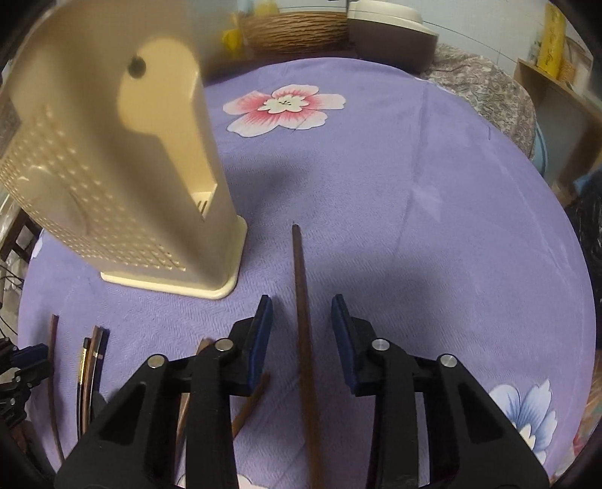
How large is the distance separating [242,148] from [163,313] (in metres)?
0.168

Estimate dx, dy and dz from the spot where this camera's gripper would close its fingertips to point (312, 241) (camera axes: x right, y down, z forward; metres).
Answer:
(0.006, -0.037, 0.022)

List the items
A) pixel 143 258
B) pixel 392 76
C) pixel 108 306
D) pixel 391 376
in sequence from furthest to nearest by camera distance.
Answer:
pixel 392 76, pixel 108 306, pixel 143 258, pixel 391 376

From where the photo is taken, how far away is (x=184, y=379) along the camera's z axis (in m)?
0.063

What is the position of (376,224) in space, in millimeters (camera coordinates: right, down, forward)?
(52, -13, 156)

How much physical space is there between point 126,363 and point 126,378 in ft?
0.037

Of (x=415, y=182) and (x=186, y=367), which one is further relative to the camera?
(x=415, y=182)

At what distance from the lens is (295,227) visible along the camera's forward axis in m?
0.158

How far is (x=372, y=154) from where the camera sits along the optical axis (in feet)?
0.646

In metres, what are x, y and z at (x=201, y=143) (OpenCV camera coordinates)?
(-0.045, -0.045, 0.090)

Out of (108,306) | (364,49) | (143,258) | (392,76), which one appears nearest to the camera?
(143,258)

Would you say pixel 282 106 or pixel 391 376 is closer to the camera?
pixel 391 376

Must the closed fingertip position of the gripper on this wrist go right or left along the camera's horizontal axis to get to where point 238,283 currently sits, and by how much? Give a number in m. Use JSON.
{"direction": "left", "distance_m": 0.040}

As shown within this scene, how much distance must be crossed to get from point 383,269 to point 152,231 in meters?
0.127

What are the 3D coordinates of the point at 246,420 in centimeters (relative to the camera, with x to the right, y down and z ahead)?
(-3.0, 9.5, 9.4)

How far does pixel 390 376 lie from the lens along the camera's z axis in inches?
2.41

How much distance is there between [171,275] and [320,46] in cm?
71.9

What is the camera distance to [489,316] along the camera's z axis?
0.112 metres

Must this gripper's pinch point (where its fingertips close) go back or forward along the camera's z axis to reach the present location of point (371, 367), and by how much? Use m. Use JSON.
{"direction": "back", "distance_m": 0.059}

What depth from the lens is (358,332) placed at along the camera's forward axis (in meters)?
0.087

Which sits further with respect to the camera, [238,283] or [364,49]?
[364,49]

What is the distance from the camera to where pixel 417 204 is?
0.163 meters

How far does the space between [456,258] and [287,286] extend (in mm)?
119

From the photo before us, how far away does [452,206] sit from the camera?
0.161 meters

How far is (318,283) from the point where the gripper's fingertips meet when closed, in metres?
0.016

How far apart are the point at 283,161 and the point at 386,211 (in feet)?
0.327

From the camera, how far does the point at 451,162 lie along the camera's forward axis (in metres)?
0.190
